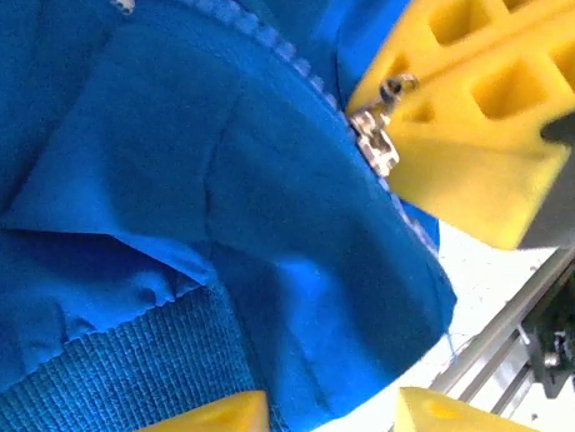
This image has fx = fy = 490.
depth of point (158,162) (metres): 0.11
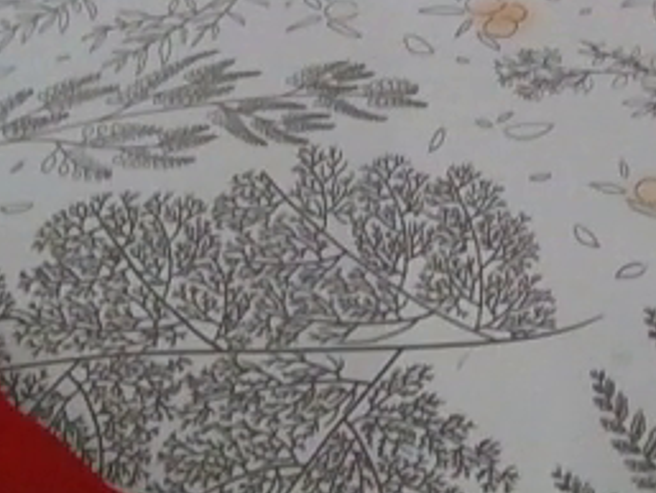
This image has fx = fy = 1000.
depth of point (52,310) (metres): 0.21
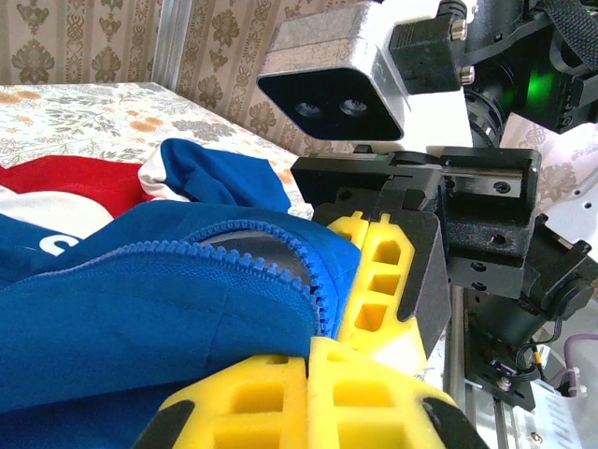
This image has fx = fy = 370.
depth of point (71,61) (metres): 0.64
